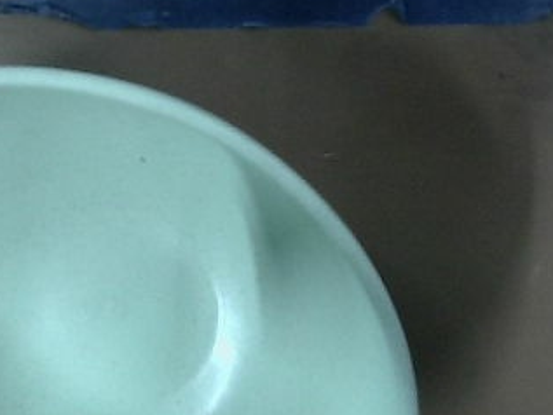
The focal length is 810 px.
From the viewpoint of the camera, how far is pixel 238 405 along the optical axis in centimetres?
19.6

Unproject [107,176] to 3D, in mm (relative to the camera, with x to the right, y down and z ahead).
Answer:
(-38, -7, 182)

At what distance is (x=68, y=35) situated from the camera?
0.178 meters

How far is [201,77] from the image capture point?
18.1 centimetres

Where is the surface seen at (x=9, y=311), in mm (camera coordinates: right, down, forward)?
(-64, 25, 196)

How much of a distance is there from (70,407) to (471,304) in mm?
101

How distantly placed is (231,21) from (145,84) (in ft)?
0.080

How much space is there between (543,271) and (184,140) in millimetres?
92

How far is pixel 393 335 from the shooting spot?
0.140 m

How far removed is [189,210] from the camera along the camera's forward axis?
0.604 ft

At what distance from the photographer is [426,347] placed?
201 mm

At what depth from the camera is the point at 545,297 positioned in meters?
0.196

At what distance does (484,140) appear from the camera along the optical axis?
184mm

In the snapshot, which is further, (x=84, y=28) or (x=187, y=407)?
(x=187, y=407)

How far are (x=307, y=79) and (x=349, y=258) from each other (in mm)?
58

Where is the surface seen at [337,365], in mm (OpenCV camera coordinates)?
(12, 32, 167)

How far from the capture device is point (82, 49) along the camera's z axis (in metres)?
0.179

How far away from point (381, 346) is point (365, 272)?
0.058ft

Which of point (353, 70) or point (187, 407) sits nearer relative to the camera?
point (353, 70)

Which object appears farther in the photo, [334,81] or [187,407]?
[187,407]
